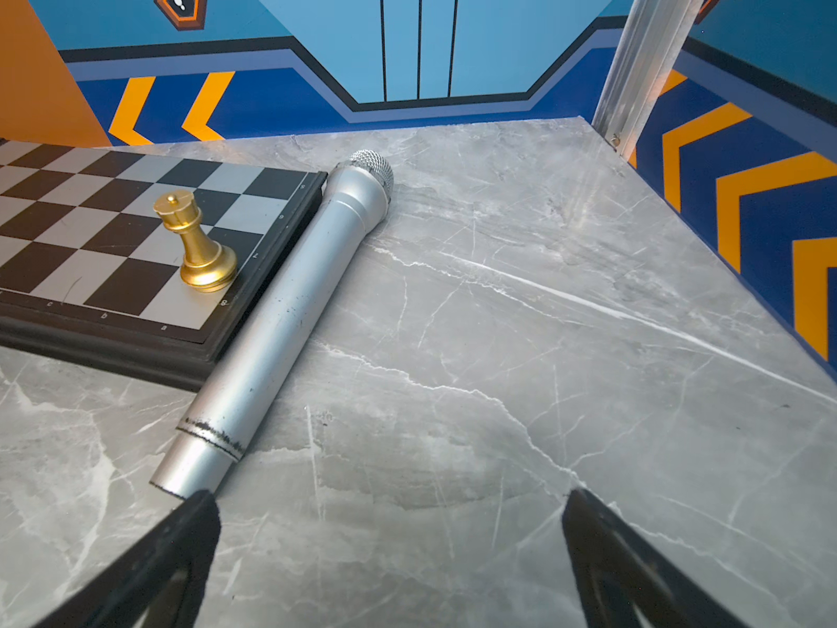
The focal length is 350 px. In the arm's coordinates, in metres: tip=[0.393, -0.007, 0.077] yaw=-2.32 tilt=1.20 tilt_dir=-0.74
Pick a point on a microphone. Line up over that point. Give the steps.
Microphone: at (218, 427)
Spot straight below the gripper: (392, 555)
Offset right in the image ~ -0.073 m
Offset up in the image ~ 0.040 m
Image right, in the arm's axes = (cos(yaw), sin(yaw)) = (cos(-2.32), sin(-2.32)) = (-0.681, -0.732)
Image up, in the arm's axes = (-sin(yaw), cos(yaw)) = (0.732, -0.681)
Move = offset right * image right + offset up * image up = -0.073 * (-0.681, -0.732) + 0.040 * (0.732, -0.681) = (0.079, 0.026) m
Target = tip + move = (0.393, -0.007) + (0.079, 0.026) = (0.472, 0.019) m
Length of the move = sqrt(0.079**2 + 0.026**2) = 0.083 m
Lined up to begin with (within 0.02 m)? 0.083 >= 0.02, so no
